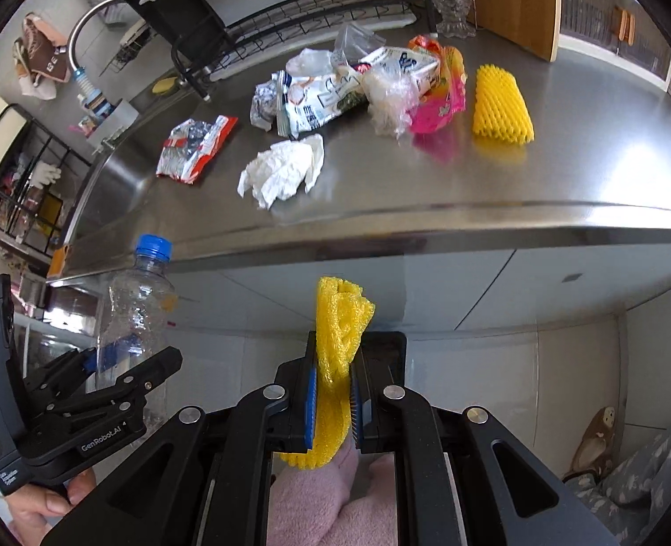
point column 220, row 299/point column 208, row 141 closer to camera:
Point column 208, row 141.
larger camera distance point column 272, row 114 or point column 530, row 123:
Point column 272, row 114.
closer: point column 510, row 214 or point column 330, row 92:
Point column 510, row 214.
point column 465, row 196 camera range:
179 millimetres.
